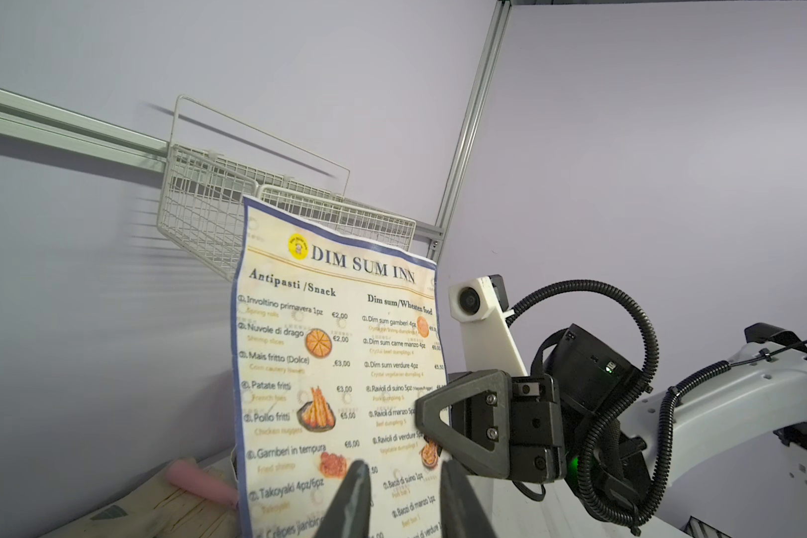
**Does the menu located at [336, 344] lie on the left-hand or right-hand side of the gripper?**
left

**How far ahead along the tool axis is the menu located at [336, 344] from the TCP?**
79 mm

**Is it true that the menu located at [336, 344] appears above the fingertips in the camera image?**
yes

